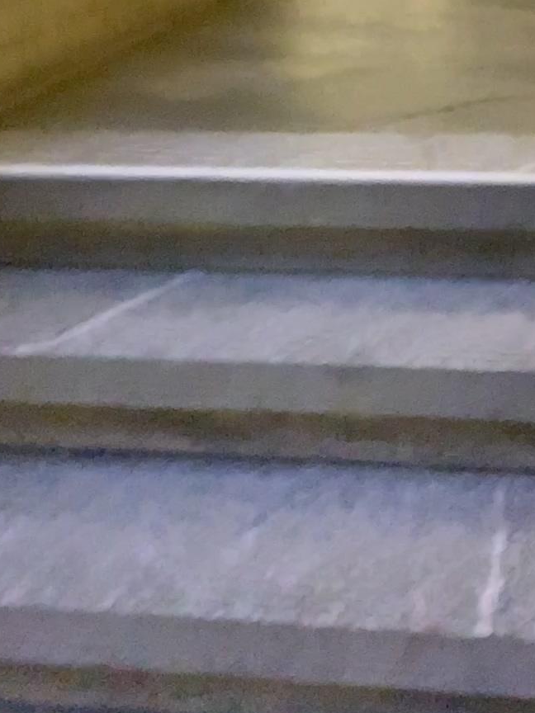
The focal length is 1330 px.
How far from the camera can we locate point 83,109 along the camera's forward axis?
2530mm

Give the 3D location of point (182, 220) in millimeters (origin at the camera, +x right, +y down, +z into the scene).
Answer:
(-124, -199, 1947)

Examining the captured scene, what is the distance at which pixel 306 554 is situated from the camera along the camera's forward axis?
1505 millimetres

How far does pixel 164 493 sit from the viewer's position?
166cm

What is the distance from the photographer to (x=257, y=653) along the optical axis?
1.43 metres

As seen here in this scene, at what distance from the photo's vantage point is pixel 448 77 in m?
2.69

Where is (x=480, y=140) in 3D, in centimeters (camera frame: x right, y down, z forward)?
(33, -34, 205)

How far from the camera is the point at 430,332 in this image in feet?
5.66

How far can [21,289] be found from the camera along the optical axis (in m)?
1.92

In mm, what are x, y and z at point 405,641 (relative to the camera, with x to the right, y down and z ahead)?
(140, 285, 1393)

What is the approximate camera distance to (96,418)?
1.76 metres

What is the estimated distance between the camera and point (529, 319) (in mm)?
1751
